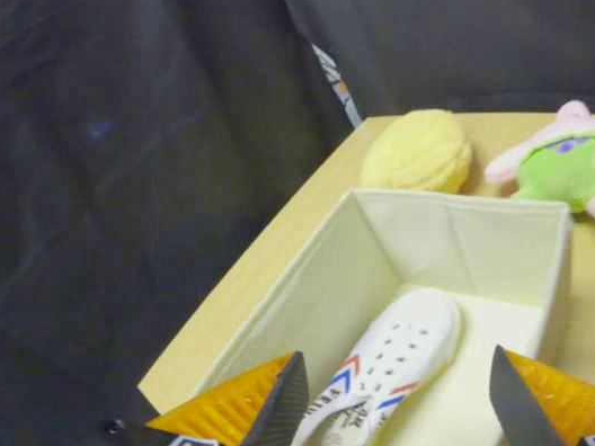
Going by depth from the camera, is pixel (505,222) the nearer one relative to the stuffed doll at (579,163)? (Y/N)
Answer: Y
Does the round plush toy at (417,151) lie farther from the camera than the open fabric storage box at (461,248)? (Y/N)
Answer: Y
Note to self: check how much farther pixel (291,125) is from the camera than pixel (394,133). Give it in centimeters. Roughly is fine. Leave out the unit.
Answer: 31
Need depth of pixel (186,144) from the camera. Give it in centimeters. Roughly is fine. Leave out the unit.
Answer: 71
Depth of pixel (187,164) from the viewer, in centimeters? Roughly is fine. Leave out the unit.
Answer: 72
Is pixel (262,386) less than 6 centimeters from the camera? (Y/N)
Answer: N
